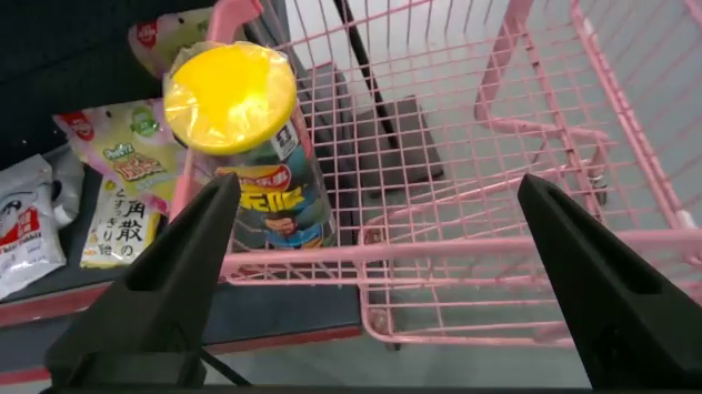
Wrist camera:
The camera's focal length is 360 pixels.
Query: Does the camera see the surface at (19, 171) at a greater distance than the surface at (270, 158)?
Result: Yes.
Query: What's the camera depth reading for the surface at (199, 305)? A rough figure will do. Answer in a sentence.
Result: The surface at (199, 305) appears at a camera distance of 0.09 metres.
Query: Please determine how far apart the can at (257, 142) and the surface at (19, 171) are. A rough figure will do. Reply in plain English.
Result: Straight-line distance, the can at (257, 142) to the surface at (19, 171): 0.71 metres.
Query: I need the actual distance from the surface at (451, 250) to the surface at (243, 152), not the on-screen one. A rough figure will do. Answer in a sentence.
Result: The estimated distance from the surface at (243, 152) to the surface at (451, 250) is 0.13 metres.
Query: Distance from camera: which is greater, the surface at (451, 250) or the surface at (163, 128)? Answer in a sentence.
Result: Measured from the camera, the farther of the surface at (451, 250) and the surface at (163, 128) is the surface at (163, 128).
